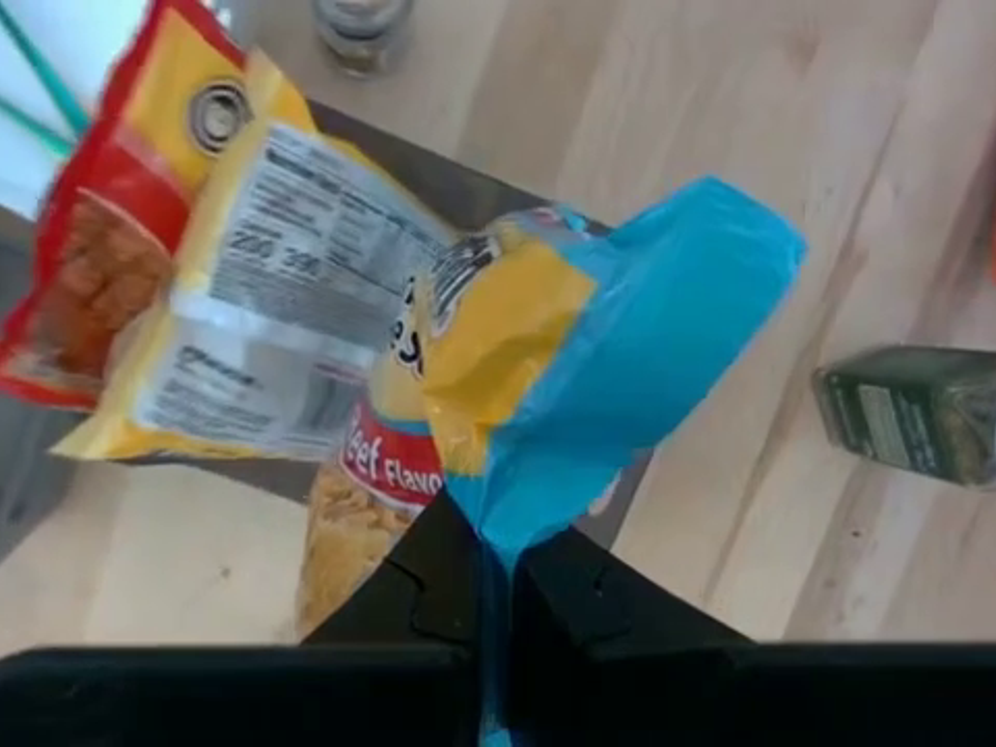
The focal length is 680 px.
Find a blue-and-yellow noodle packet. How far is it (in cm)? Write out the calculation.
Position in the image: (571, 353)
Edges: (438, 456), (726, 183)
Span in the image = sqrt((726 - 438)**2 + (456 - 183)**2) = 397 px
Actual span ~ 4.5 cm
Depth = focal length * actual span / span in the image = 680 * 4.5 / 397 = 7.7 cm
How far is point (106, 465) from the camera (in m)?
0.308
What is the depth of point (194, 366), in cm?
20.0
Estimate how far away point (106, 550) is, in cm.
31.2
